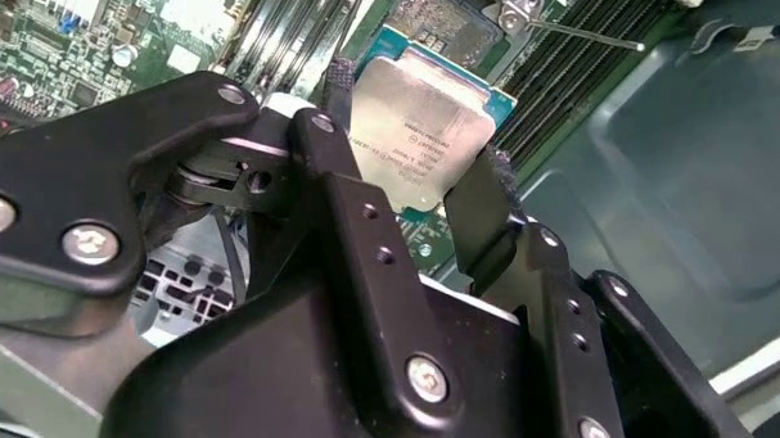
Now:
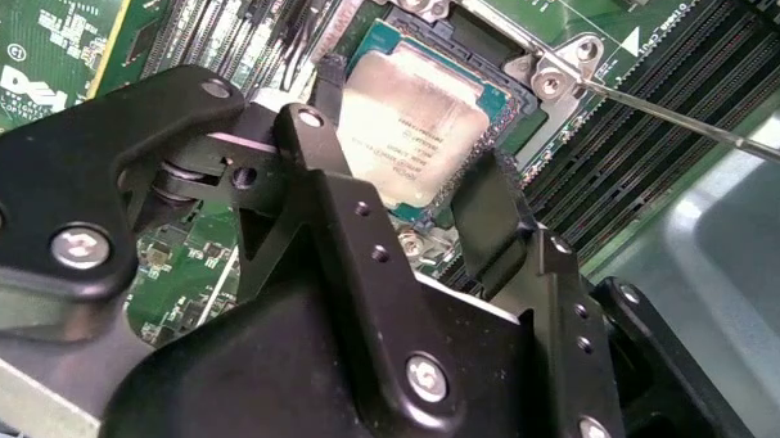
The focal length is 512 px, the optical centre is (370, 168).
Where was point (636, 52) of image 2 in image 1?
[565, 3]
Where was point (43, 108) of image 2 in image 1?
[185, 32]
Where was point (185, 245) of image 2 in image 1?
hidden
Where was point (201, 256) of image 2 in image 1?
hidden
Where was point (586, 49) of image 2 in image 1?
[533, 0]
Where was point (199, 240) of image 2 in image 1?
hidden
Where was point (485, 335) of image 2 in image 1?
on the gripper
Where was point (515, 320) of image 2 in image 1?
on the gripper
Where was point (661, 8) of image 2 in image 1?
out of view
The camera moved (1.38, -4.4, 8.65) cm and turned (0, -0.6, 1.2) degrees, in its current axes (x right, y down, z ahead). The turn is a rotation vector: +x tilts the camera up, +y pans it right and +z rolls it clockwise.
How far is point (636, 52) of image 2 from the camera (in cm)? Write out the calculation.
Match in image 1: (565, 3)
Lens distortion: small
Without the rotation = (565, 3) rotated by (0, 0.6, -1.2) degrees = (568, -2)
Parallax in x = 568 - 636 = -68 px
Pixels from centre = 568 - 370 = 198 px
Depth = (focal length · move right - pixels from centre · move ahead) / parallax = (512 · 1.38 - 198 · 8.65) / (-68) = (706.56 - 1712.7) / (-68) = -1006.14 / (-68) = 14.8 cm
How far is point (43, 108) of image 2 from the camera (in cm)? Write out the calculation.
Match in image 1: (185, 32)
Lens distortion: small
Without the rotation = (185, 32) rotated by (0, 0.6, -1.2) degrees = (188, 36)
Parallax in x = 188 - 43 = 145 px
Pixels from centre = 188 - 370 = -182 px
Depth = (focal length · move right - pixels from centre · move ahead) / parallax = (512 · 1.38 - (-182) · 8.65) / 145 = (706.56 - (-1574.3)) / 145 = 2280.86 / 145 = 15.7 cm
